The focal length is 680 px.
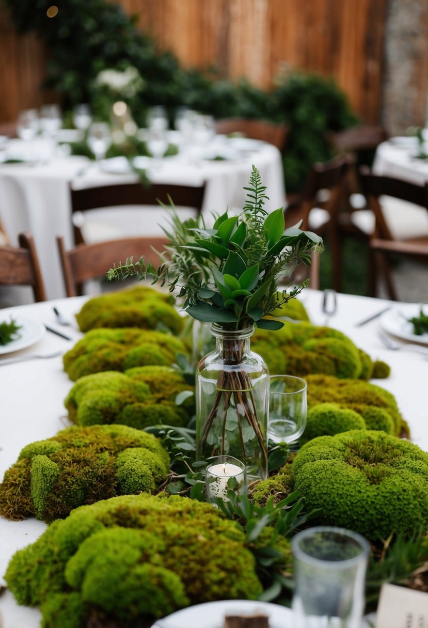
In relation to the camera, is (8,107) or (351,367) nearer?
(351,367)

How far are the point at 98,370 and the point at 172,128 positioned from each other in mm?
5137

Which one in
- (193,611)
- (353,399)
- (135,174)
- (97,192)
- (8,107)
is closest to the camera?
(193,611)

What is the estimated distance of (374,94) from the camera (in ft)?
21.6

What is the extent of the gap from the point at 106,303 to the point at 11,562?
824 mm

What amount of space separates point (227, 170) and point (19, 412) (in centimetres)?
238

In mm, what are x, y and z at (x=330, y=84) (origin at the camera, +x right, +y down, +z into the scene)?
(1067, -2103, 6258)

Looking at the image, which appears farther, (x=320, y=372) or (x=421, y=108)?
(x=421, y=108)

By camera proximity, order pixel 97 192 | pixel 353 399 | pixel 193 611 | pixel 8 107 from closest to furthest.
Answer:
pixel 193 611, pixel 353 399, pixel 97 192, pixel 8 107

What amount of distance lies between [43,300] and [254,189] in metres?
1.25

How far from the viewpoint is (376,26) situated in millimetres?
6352

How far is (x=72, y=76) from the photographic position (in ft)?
18.7

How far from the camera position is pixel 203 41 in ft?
20.2

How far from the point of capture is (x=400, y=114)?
6430mm

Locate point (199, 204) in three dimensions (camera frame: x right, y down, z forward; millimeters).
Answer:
(-54, -408, 2545)

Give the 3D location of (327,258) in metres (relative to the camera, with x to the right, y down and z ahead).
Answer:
(0.82, -0.40, 4.92)

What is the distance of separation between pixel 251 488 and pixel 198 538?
239 millimetres

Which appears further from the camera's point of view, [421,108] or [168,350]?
[421,108]

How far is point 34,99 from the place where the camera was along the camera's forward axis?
5.94 metres

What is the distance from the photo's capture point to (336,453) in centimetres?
89

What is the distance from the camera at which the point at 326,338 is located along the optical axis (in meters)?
1.33

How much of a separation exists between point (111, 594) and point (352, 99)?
6529 millimetres

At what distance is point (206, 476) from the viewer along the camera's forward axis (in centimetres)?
90
